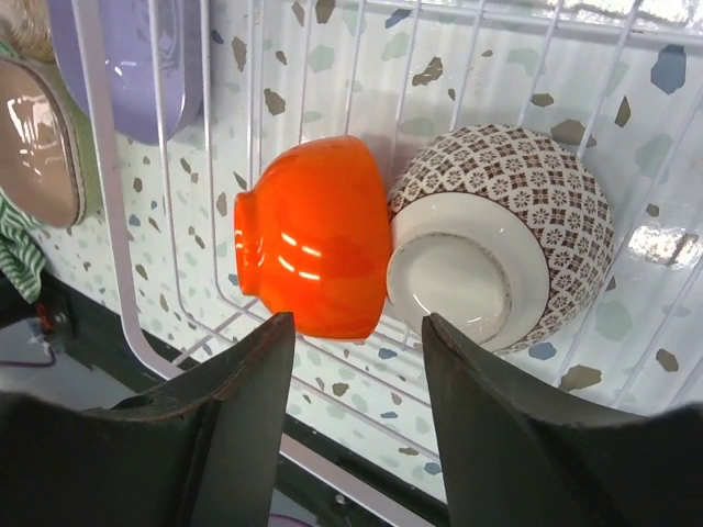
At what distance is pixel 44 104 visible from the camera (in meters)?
0.40

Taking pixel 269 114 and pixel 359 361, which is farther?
pixel 359 361

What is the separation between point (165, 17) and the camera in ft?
1.00

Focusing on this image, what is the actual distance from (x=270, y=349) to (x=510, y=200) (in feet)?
0.36

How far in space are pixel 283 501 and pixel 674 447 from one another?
1.654 feet

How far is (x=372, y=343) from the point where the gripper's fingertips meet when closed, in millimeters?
178

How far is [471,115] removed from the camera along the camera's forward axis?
0.750 ft

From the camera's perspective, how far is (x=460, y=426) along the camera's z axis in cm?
9.1

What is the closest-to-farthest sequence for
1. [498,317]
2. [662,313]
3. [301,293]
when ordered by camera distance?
[498,317] < [301,293] < [662,313]

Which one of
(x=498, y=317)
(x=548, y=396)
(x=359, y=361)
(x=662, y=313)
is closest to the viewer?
(x=548, y=396)

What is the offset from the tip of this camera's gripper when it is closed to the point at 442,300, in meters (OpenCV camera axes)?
(0.035, -0.005, 0.030)

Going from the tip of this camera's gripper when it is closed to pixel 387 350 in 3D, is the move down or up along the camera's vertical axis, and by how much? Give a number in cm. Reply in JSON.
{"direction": "down", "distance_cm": 4.2}

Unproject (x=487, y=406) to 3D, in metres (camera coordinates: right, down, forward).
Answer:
(0.022, 0.024, 0.076)

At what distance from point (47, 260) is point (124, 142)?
0.28 metres

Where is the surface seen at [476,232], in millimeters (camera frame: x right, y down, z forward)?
(44, -14, 165)

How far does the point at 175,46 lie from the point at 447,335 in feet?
1.01

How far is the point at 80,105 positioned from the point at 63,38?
49 mm

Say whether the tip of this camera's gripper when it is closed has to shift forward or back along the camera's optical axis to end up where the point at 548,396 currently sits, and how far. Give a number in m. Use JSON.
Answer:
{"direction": "back", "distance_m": 0.071}

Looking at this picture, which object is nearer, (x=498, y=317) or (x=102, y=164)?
(x=498, y=317)

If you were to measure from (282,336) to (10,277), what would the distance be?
602mm

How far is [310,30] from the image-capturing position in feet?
0.84

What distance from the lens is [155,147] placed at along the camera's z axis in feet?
1.20

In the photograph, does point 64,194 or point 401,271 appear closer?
point 401,271

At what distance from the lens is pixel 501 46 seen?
0.21 metres

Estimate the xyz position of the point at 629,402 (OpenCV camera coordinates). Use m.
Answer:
(0.153, 0.075, 0.242)

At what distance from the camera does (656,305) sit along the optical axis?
217 mm

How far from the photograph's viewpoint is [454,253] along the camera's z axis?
0.551ft
